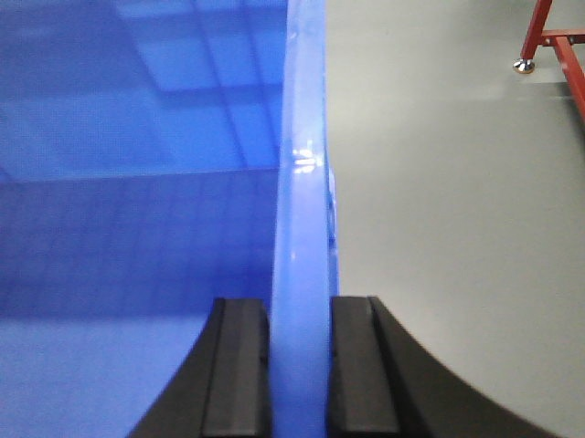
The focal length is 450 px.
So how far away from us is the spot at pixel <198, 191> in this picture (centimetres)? The camera is 35.2 centimetres from the spot at pixel <198, 191>.
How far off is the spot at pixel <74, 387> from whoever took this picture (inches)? Approximately 11.4 inches.
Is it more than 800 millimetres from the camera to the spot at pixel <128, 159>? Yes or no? No
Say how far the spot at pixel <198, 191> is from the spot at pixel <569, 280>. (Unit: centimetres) Straight line: 128.1 centimetres.
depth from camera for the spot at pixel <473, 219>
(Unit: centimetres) It's 135.7 centimetres away.
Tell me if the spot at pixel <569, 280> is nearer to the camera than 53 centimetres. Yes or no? No
